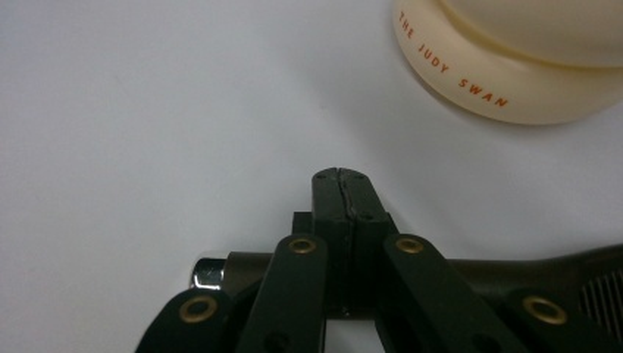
closest between the dark tool handle at pixel (515, 277) and the spot at (619, 178): The dark tool handle at pixel (515, 277).
the spot at (62, 297) distance from viewpoint: 106 millimeters.
the spot at (210, 319) observed depth: 53 millimeters.
depth at the spot at (97, 18): 153 millimeters.
point-to-point distance the spot at (210, 319)–the dark tool handle at pixel (515, 277): 68 millimeters.
